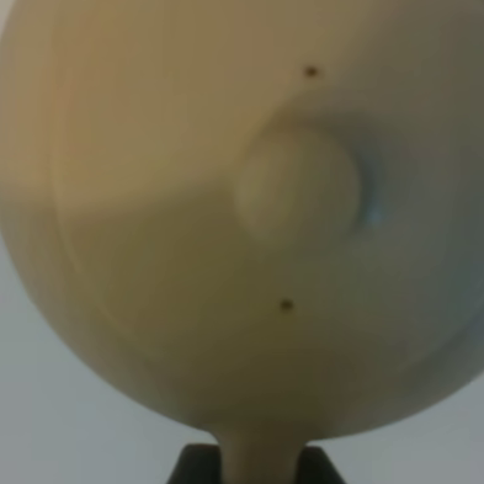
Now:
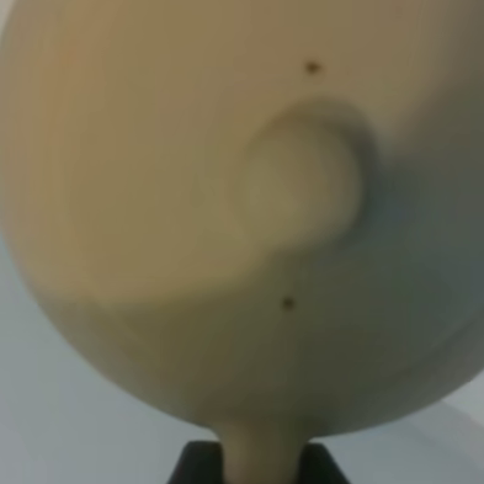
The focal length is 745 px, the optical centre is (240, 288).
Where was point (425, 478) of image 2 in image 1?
out of view
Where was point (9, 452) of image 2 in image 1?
[168, 446]
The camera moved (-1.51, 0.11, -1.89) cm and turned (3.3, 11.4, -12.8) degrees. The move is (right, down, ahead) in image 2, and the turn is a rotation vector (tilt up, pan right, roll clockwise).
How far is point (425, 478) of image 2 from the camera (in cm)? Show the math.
In image 1: out of view, so can't triangulate
Depth ~ 42.2 cm
